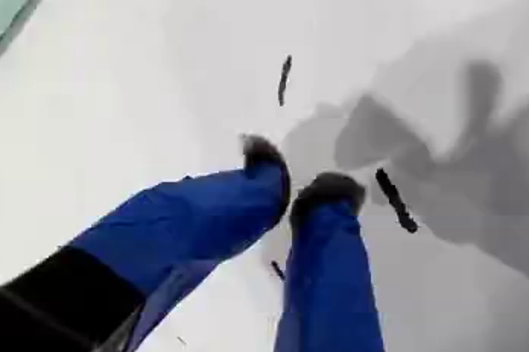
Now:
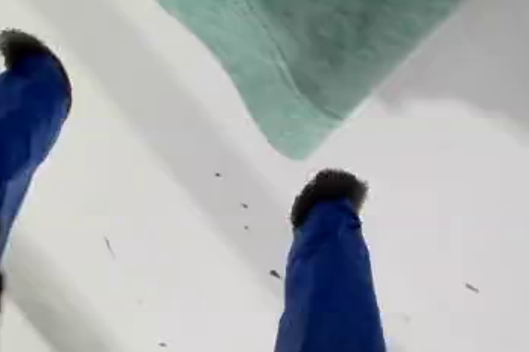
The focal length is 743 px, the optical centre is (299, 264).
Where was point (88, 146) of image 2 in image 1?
out of view
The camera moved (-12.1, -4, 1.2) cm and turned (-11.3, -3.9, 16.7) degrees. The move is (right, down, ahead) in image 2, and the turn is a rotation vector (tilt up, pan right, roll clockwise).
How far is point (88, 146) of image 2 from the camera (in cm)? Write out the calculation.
Match in image 1: out of view, so can't triangulate
Depth ≈ 29.3 cm
